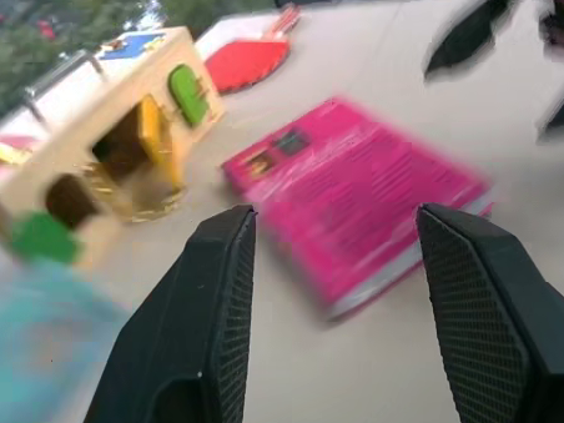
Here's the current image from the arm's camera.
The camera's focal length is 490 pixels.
How far is the point at (351, 194) from where the picture was taken?
=> About 41.3 cm.
How far is the point at (477, 419) from where the picture was taken?
=> About 7.4 cm.
How far is the point at (297, 189) from where the picture was taken?
=> About 43.9 cm.
How far is the point at (46, 196) from where the picture was taken?
=> About 45.9 cm.
How far is the point at (252, 18) from where the picture was taken?
=> About 87.5 cm.
How far is the point at (320, 231) from where the picture was taken?
=> About 39.0 cm.
Let me know the depth of the point at (240, 72).
=> About 69.3 cm.
